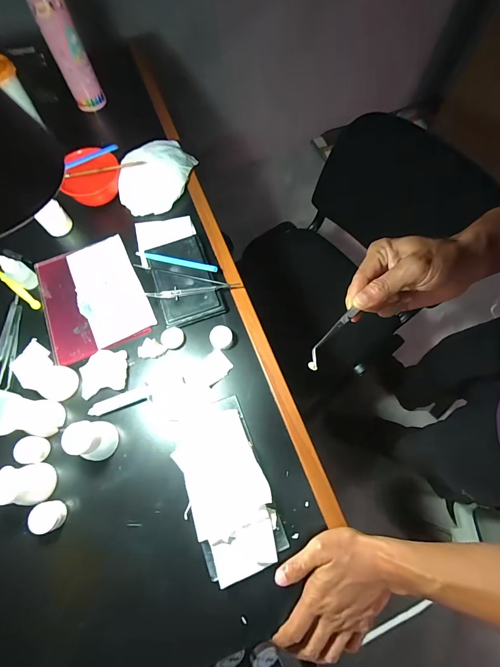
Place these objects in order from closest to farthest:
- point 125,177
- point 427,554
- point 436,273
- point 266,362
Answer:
point 436,273
point 427,554
point 266,362
point 125,177

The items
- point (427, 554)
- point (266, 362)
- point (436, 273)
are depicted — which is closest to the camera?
point (436, 273)

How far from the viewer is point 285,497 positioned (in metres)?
0.410

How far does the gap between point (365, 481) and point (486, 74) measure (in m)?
1.775

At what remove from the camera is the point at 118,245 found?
21.35 inches

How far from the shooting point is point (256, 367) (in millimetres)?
487

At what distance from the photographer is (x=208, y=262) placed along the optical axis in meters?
0.513

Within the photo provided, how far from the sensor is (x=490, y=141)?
1.671 meters

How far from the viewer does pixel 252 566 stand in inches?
14.68

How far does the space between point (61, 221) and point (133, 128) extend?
413mm

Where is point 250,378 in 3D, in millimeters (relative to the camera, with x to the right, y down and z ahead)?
(1, 69, 478)

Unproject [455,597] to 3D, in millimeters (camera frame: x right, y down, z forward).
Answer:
(195, 250, 297)

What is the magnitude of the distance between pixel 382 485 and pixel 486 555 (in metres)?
0.884

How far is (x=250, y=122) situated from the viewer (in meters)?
1.647

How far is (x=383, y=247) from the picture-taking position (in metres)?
0.323

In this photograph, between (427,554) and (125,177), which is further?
(125,177)

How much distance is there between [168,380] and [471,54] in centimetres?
174.7

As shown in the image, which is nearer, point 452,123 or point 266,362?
point 266,362

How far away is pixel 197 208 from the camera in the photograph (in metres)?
0.581

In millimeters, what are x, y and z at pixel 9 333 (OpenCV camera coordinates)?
(-378, 0, 492)

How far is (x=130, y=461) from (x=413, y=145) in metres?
0.899

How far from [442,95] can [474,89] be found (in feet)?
0.449
